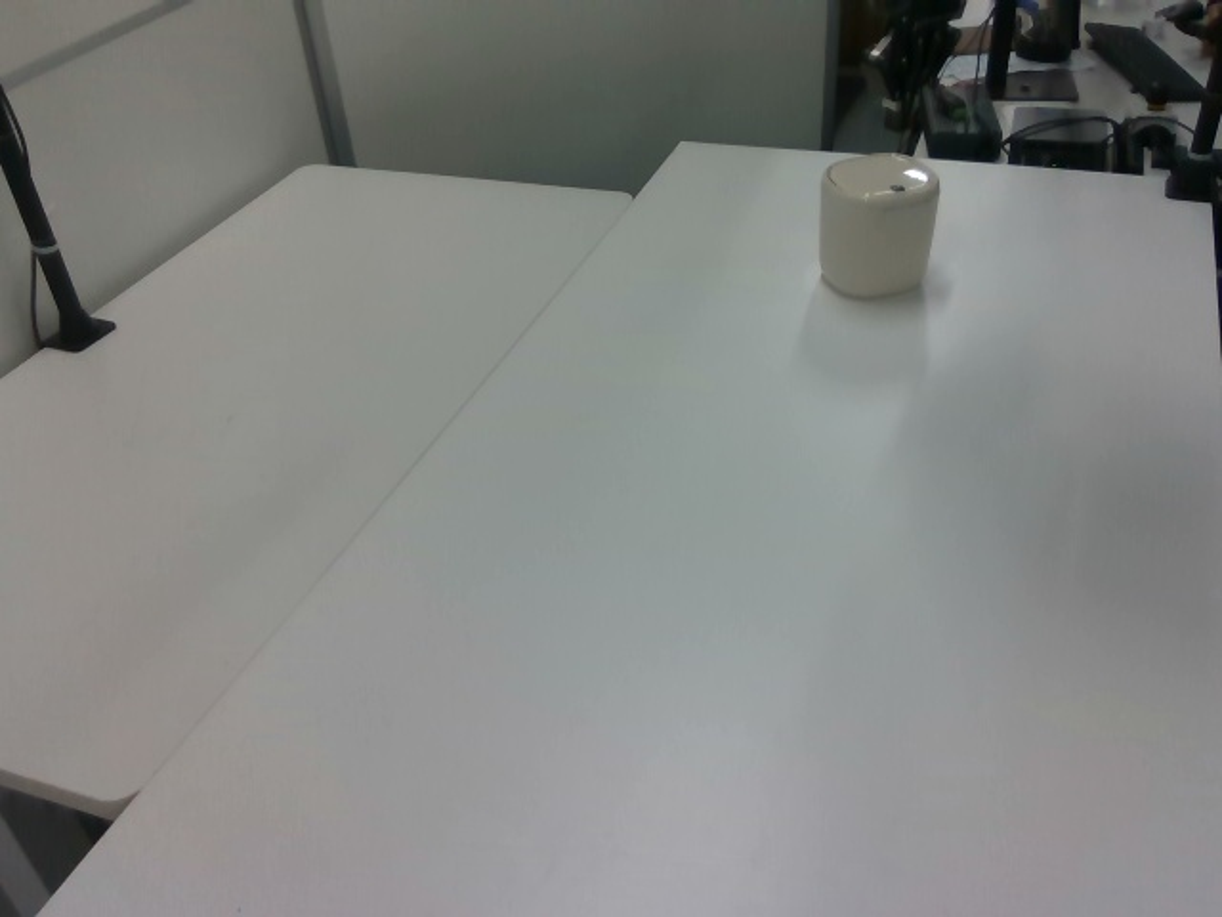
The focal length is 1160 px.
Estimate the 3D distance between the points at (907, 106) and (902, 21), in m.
0.099
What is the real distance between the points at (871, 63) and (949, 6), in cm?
8.5
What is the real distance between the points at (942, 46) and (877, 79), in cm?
9.1
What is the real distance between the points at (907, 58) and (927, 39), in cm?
2.8
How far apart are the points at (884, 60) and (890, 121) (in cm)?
9.1
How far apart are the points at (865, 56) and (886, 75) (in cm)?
2.8
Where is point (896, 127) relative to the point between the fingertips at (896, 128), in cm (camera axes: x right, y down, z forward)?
-0.3, 0.2, -1.3
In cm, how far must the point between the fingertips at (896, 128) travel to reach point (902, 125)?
1.5
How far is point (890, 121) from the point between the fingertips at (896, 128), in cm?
1.8
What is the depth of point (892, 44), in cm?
111.5
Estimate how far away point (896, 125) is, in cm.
119.2
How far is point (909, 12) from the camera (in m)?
1.092
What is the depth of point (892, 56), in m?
1.135
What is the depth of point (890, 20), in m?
1.108
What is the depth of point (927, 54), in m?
1.145
